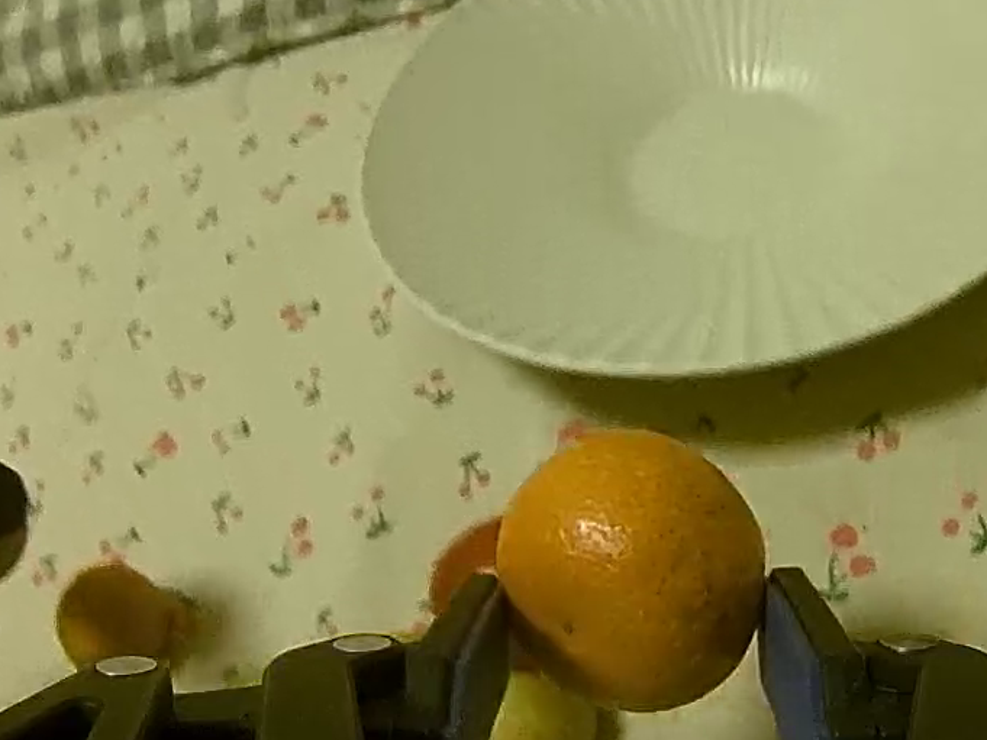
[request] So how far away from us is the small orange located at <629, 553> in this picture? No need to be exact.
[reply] 130 millimeters
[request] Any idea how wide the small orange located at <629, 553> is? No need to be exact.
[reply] 36 millimeters
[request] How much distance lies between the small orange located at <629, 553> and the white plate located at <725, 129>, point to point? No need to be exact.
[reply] 232 millimeters
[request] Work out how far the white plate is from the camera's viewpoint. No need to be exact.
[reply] 341 millimeters
